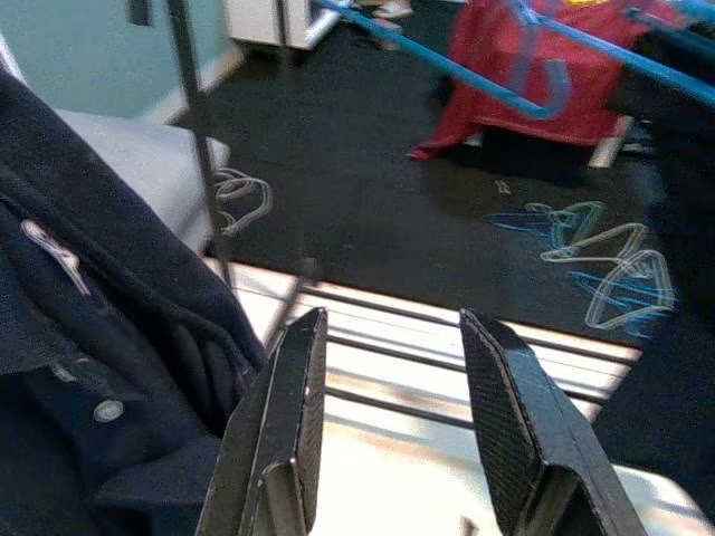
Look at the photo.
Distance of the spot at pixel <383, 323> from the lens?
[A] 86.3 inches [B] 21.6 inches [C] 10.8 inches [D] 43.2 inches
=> [D]
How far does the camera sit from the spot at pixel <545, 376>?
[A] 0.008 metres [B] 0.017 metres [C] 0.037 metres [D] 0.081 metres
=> [D]
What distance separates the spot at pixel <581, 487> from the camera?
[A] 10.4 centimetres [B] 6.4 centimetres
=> [B]
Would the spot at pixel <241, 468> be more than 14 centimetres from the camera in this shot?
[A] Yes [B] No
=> [B]
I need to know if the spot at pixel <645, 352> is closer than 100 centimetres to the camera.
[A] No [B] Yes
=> [B]
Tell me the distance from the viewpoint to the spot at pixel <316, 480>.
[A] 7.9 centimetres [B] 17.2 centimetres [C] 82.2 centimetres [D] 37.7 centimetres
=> [A]
